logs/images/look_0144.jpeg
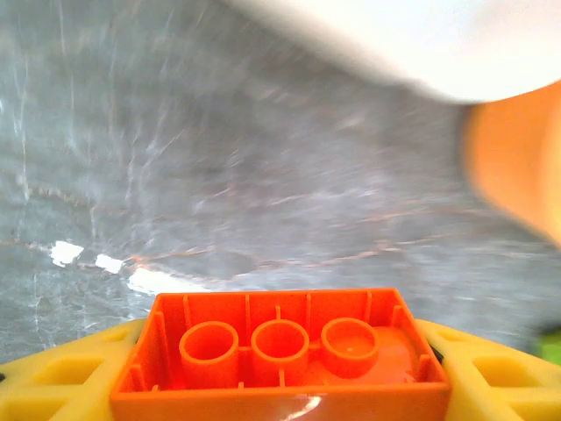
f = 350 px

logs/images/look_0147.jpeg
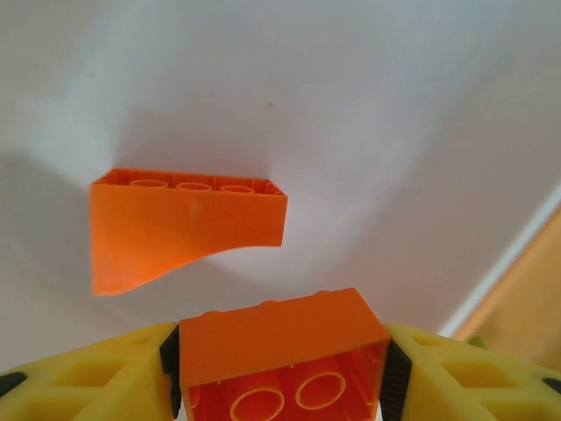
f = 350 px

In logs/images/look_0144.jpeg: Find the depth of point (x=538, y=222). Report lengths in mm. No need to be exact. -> 133 millimeters
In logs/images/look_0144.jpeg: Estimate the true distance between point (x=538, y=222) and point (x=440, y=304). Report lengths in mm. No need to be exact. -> 84 millimeters
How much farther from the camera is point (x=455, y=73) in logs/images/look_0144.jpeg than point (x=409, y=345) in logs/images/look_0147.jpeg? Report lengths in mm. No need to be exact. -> 83 millimeters
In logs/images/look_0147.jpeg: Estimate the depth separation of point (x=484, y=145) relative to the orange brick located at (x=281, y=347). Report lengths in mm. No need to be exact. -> 93 millimeters
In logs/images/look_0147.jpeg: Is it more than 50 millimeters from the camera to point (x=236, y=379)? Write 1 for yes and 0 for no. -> 1
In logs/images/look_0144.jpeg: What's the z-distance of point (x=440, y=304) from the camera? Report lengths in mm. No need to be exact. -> 201 millimeters
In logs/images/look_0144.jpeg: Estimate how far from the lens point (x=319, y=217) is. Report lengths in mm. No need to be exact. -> 175 millimeters
